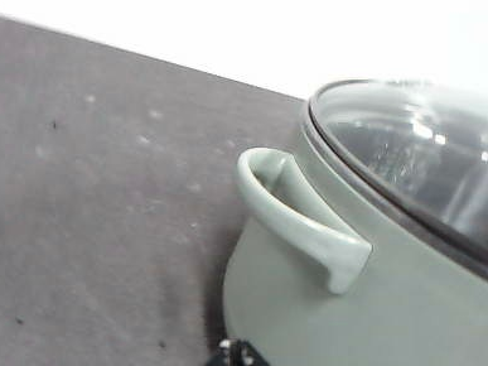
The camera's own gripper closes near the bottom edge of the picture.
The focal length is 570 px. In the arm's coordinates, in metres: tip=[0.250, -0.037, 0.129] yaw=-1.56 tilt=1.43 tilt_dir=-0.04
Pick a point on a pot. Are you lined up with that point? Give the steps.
Pot: pixel (430, 264)
Going straight down, the gripper lands: below the picture
Offset right in the picture ≈ 0.071 m
Offset up in the picture ≈ 0.073 m
Picture right, in the arm's axes = (cos(yaw), sin(yaw)) = (cos(-1.56), sin(-1.56)) = (0.011, -1.000)
Picture up, in the arm's axes = (-sin(yaw), cos(yaw)) = (1.000, 0.011)
Move = offset right × picture right + offset up × picture up = 0.071 × (0.011, -1.000) + 0.073 × (1.000, 0.011) = (0.074, -0.070) m
Goal = tip + move = (0.250, -0.037) + (0.074, -0.070) = (0.324, -0.107) m
Distance to move = √(0.074² + (-0.070)²) = 0.102 m
Lined up (within 0.02 m)? 0.102 ≥ 0.02, so no
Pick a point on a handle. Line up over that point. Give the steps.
Handle: pixel (304, 220)
Going straight down, the gripper lands: below the picture
Offset right in the picture ≈ 0.028 m
Offset up in the picture ≈ 0.095 m
Picture right, in the arm's axes = (cos(yaw), sin(yaw)) = (cos(-1.56), sin(-1.56)) = (0.011, -1.000)
Picture up, in the arm's axes = (-sin(yaw), cos(yaw)) = (1.000, 0.011)
Move = offset right × picture right + offset up × picture up = 0.028 × (0.011, -1.000) + 0.095 × (1.000, 0.011) = (0.095, -0.027) m
Goal = tip + move = (0.250, -0.037) + (0.095, -0.027) = (0.345, -0.064) m
Distance to move = √(0.095² + (-0.027)²) = 0.099 m
Already lined up (within 0.02 m)? 0.099 ≥ 0.02, so no
